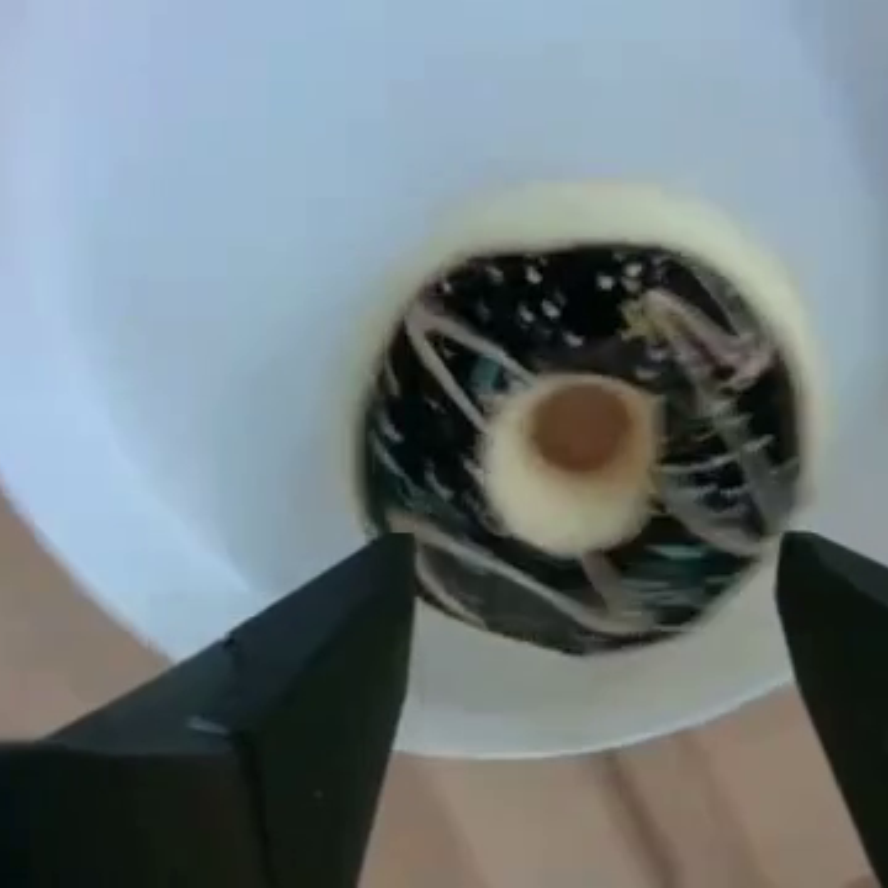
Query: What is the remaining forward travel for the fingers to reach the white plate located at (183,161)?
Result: Measured along the approach axis, the fingertips are short of the white plate located at (183,161) by 6.0cm.
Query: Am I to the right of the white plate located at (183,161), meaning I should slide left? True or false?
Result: True
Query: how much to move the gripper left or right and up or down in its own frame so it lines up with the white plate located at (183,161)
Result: Aligning the claw with the white plate located at (183,161) in the end effector's frame takes 7.6cm left and 5.2cm up.
